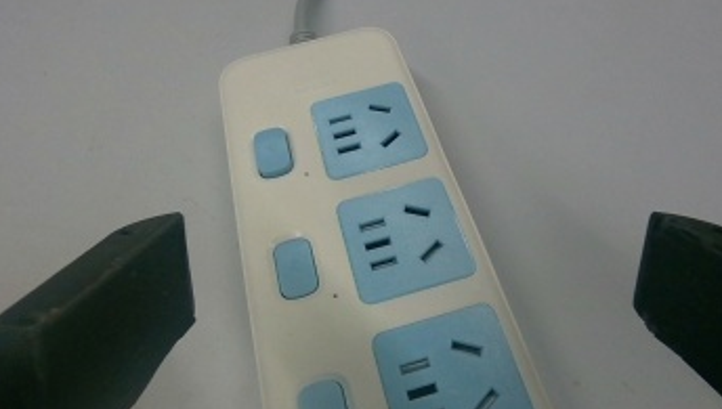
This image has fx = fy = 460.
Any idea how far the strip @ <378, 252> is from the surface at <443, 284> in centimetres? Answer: 2.1 centimeters
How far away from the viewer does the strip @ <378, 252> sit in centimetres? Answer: 13.3 centimeters
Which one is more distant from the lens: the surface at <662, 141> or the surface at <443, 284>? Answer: the surface at <662, 141>
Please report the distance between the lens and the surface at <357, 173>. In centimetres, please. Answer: 14.7 centimeters
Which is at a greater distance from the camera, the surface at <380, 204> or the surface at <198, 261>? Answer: the surface at <198, 261>
